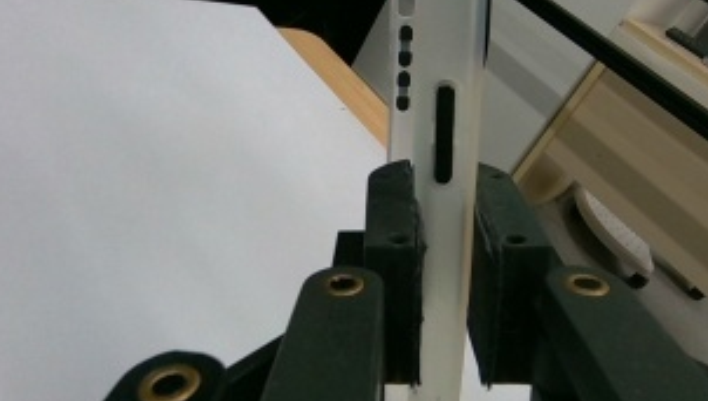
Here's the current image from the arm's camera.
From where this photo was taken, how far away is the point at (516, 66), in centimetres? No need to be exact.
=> Roughly 142 cm
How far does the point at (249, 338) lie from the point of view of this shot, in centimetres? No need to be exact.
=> Roughly 28 cm
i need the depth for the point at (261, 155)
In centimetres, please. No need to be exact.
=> Roughly 40 cm
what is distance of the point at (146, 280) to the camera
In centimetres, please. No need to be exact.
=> Roughly 28 cm
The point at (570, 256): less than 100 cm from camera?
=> No
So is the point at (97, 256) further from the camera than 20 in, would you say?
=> No
